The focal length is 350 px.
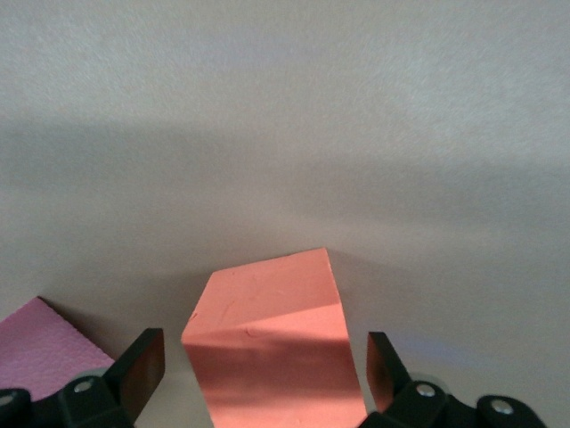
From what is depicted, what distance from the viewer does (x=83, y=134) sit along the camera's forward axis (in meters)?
0.164

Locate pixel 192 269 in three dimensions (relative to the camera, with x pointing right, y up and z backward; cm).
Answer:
(-5.0, -2.7, -18.3)

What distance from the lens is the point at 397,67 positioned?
15.6 centimetres

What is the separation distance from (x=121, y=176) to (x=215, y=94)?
6.2 cm

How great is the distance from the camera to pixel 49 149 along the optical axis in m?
0.166

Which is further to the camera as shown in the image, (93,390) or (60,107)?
(60,107)

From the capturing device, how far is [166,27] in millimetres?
151

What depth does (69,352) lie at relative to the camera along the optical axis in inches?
7.17

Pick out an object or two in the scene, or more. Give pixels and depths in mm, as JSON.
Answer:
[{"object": "orange block", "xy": [272, 343], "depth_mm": 128}]

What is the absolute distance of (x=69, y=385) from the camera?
0.104m

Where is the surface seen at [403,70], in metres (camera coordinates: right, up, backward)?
(0.052, 0.067, -0.156)

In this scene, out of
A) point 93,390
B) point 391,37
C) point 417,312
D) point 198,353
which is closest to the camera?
point 93,390

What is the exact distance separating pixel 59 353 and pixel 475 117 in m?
0.239

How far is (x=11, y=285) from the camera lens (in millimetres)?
186

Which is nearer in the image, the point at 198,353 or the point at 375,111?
the point at 198,353

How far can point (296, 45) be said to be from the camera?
0.504ft

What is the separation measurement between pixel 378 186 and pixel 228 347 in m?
0.102

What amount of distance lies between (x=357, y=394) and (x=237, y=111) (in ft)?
0.432
